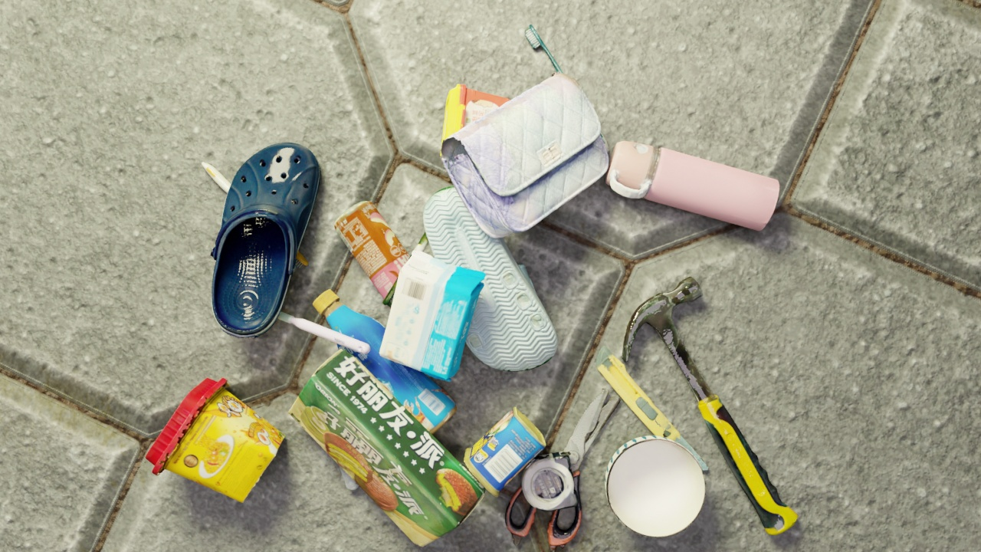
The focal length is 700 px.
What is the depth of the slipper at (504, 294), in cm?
85.9
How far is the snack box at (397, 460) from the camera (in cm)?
83.8
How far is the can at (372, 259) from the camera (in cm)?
87.4
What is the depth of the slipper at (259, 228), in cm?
84.6
